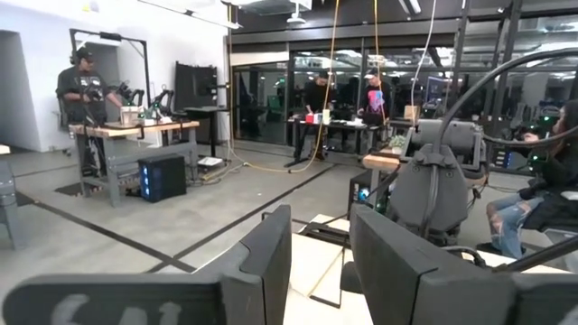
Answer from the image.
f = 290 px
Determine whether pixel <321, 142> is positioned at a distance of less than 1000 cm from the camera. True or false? true
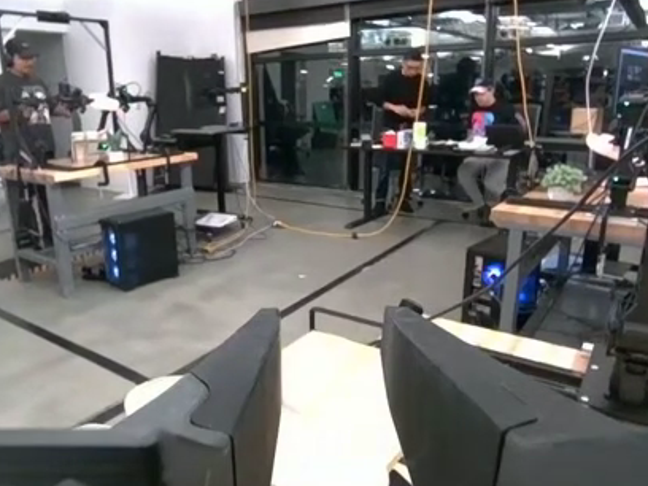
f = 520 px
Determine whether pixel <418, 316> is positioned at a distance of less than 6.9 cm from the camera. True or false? false
